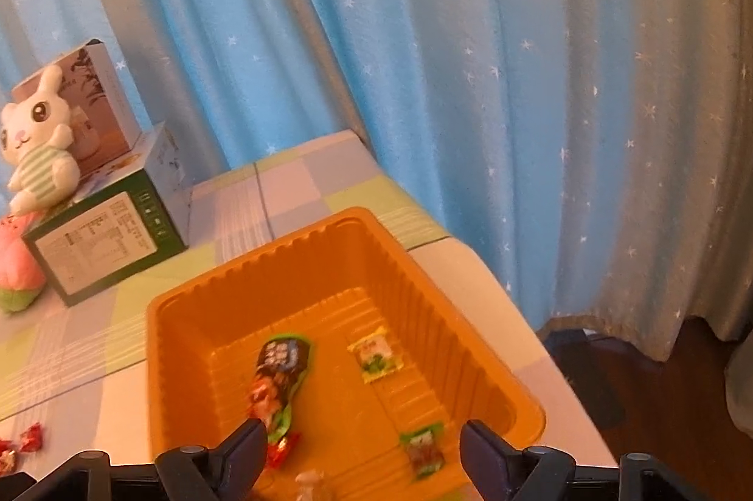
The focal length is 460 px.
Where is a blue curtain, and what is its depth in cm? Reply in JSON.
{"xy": [487, 82], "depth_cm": 67.0}
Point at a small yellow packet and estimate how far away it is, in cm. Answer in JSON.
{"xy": [376, 361], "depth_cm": 33.5}
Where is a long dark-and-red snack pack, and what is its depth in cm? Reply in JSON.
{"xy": [277, 379], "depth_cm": 32.5}
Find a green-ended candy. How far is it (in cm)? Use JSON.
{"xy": [424, 453], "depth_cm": 26.8}
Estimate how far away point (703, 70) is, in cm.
56.5
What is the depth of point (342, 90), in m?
0.661
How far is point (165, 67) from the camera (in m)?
0.610
